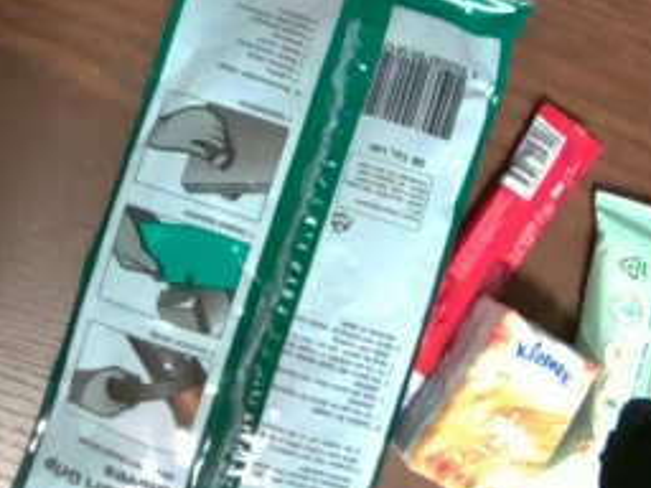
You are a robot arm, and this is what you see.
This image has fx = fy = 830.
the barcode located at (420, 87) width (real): 3.4 cm.
